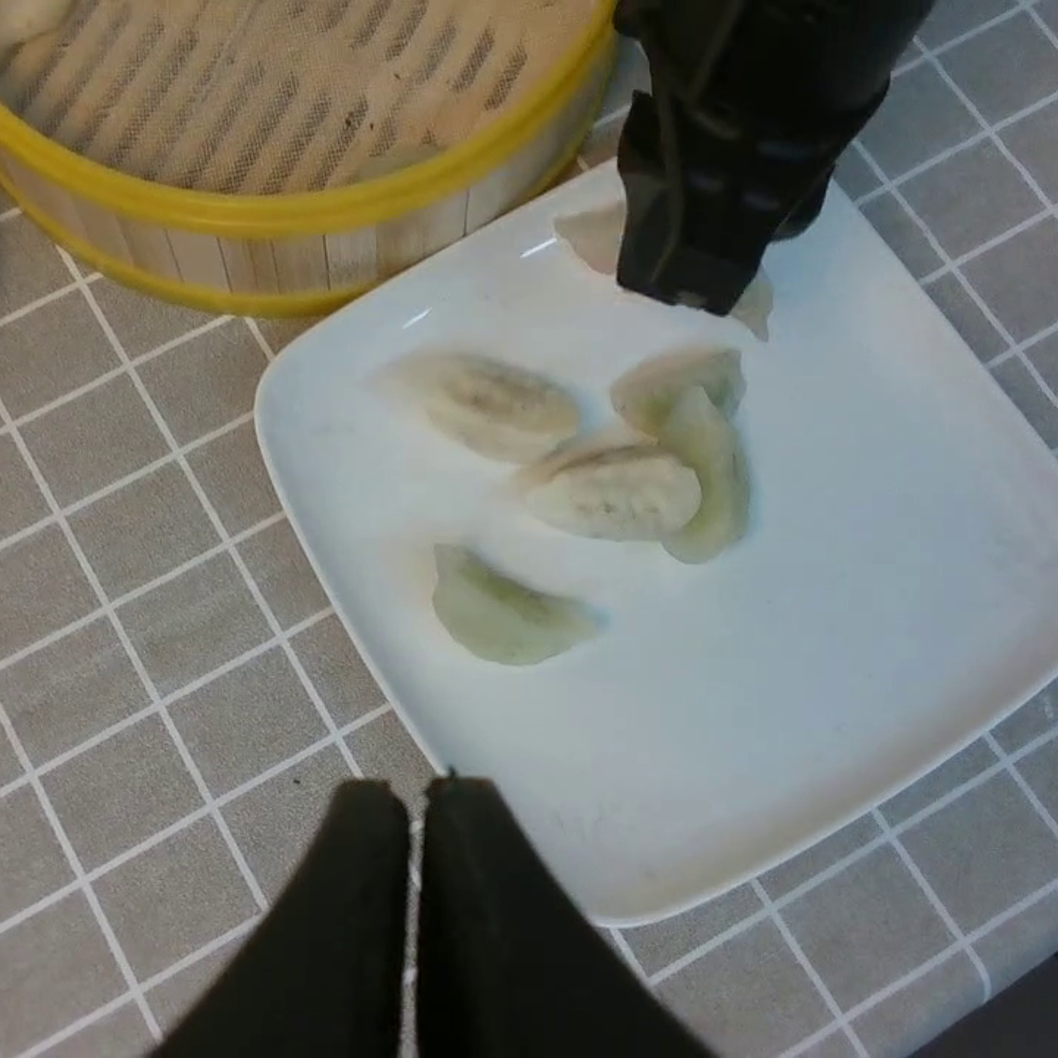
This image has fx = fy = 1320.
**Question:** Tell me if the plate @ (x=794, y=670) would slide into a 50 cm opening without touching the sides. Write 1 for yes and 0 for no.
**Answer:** 1

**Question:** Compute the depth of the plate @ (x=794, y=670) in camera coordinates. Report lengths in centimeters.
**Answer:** about 44.7 cm

